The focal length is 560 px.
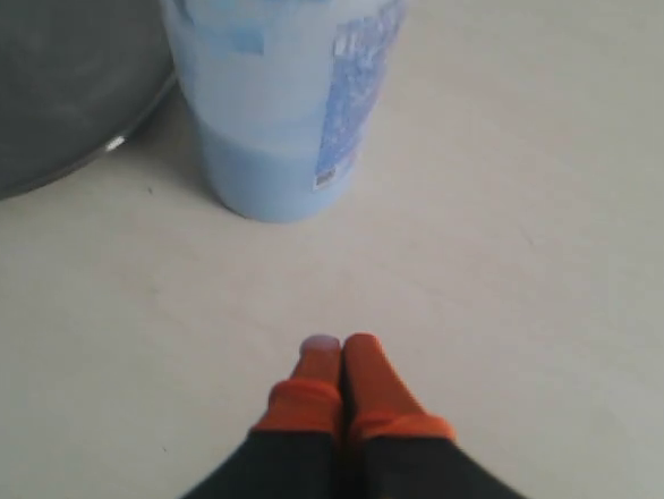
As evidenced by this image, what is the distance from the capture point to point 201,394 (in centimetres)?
27.0

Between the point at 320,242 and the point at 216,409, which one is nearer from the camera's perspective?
the point at 216,409

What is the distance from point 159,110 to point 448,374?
213 mm

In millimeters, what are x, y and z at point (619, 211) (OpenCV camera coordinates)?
(168, -22, 327)

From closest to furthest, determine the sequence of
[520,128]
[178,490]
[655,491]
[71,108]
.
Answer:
[178,490]
[655,491]
[71,108]
[520,128]

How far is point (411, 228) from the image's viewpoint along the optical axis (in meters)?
0.31

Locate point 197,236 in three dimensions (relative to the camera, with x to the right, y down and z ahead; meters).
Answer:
(-0.071, -0.007, 0.294)

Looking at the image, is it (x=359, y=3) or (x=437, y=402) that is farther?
(x=437, y=402)

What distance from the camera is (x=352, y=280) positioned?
0.30m

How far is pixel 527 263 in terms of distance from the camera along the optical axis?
1.017 ft

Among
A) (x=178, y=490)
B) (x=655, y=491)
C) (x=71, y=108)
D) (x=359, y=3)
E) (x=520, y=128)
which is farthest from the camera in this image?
(x=520, y=128)

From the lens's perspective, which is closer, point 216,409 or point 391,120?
point 216,409

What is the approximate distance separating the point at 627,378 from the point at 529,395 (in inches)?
2.14

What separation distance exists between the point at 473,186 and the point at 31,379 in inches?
9.74

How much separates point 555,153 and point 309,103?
0.665 ft

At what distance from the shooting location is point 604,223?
0.32 meters

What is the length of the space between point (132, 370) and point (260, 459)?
0.21m

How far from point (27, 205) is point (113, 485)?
5.70 inches

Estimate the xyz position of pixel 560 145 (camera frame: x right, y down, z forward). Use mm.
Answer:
(139, -63, 338)

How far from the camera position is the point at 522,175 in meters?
0.33

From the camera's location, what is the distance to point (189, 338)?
0.28 m

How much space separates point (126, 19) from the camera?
0.33m

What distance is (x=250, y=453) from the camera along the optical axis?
0.08m
